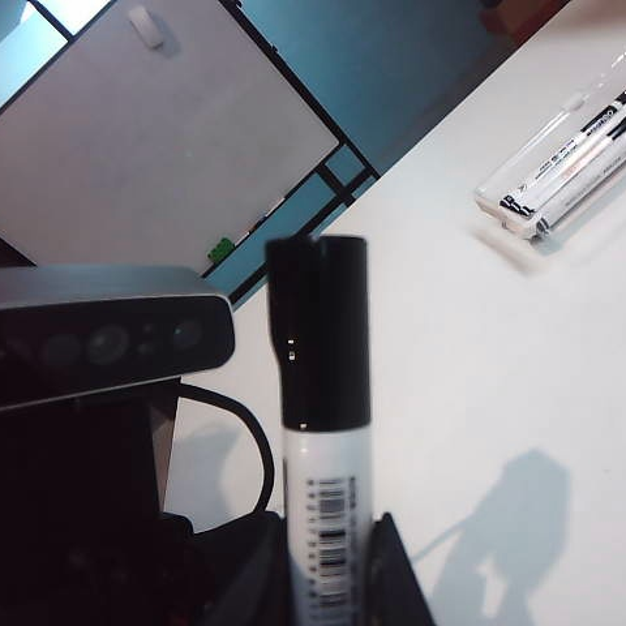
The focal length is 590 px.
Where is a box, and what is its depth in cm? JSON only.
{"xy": [609, 137], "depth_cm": 40.2}
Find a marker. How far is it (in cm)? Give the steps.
Location: (318, 444)
Endpoints: (283, 432), (370, 429)
Size in the image = √((370 − 283)² + (432 − 429)²) = 87 px
Actual size ≈ 1.5 cm
Distance = focal length × actual size ÷ size in the image = 590 × 1.5 ÷ 87 = 10.2 cm
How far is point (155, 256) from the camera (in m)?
2.250
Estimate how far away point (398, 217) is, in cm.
61.9
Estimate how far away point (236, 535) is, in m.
0.164
